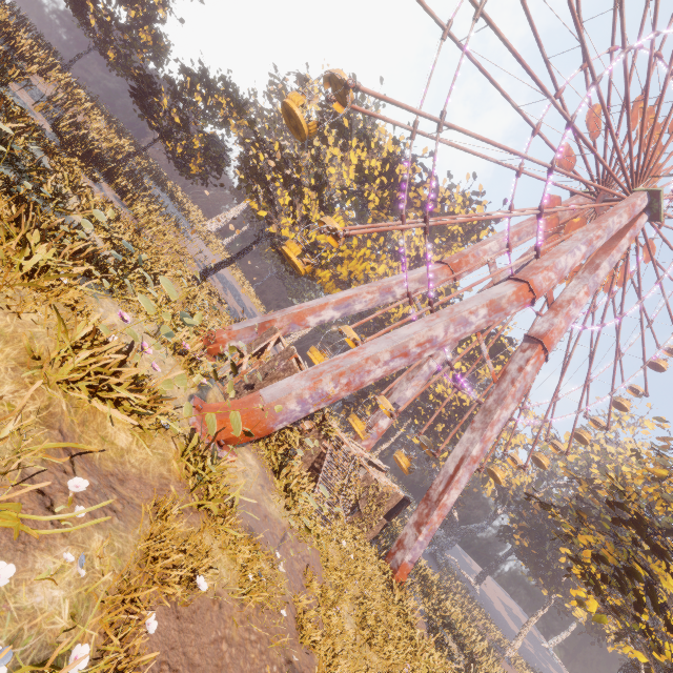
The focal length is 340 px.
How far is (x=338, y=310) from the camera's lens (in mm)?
20406

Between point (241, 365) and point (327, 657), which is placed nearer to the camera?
point (327, 657)

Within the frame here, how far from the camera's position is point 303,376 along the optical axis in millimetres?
13188

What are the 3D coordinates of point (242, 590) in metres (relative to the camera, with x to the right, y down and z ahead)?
(-1.84, 4.96, 6.57)

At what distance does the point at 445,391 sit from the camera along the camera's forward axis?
46.1m

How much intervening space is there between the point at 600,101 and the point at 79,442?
87.7ft

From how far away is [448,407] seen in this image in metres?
47.2

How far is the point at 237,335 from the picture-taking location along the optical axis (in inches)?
749

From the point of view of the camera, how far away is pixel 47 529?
4051mm

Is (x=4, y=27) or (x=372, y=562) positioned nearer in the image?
(x=372, y=562)

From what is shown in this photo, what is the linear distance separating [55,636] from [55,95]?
106 feet

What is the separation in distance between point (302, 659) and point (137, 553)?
489 centimetres

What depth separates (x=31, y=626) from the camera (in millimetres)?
3314

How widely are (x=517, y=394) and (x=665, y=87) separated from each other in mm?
19890

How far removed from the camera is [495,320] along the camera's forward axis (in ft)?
54.6

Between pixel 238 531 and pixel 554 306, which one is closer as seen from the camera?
pixel 238 531

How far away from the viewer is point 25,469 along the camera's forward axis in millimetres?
4398

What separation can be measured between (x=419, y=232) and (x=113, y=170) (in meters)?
38.9

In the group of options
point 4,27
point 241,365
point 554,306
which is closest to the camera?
point 241,365

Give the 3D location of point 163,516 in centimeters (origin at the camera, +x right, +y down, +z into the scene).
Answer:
(-319, 333, 621)

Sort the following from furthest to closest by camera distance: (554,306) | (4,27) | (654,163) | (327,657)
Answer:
(4,27) > (654,163) > (554,306) > (327,657)

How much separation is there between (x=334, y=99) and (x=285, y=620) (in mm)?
18204

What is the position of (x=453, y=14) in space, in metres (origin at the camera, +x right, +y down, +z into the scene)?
(5.39, -14.82, 15.48)
